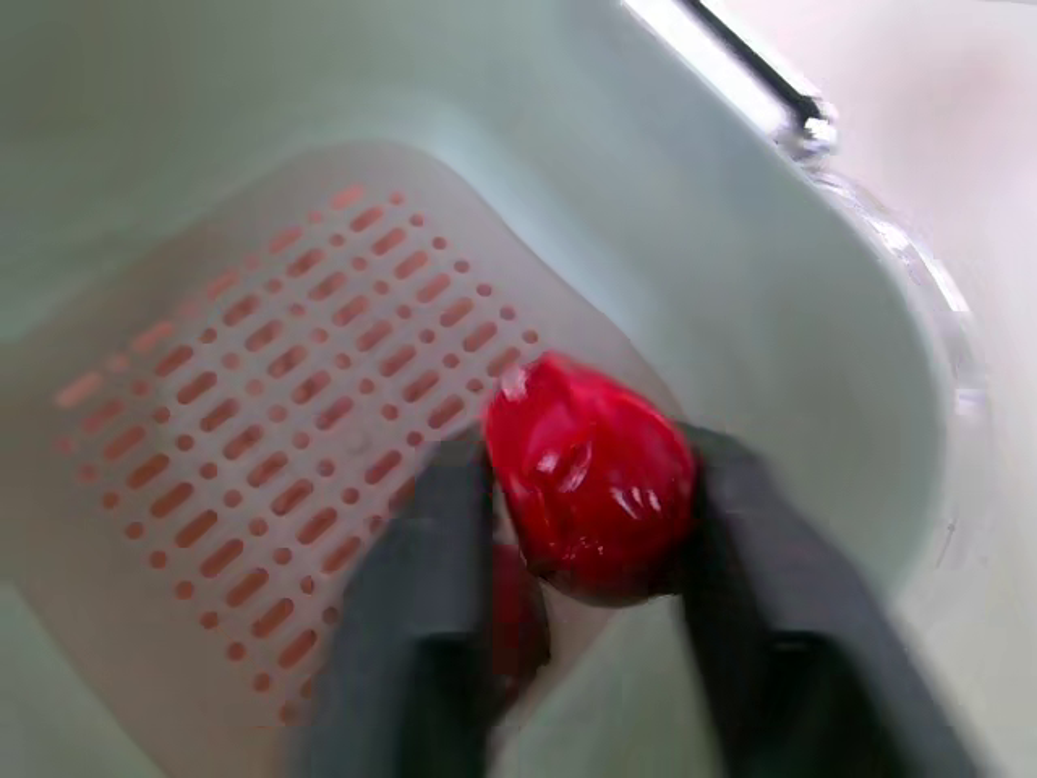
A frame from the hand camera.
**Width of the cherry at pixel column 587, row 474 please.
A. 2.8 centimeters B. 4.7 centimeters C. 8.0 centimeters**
A

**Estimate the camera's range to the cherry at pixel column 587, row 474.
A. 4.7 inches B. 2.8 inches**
B

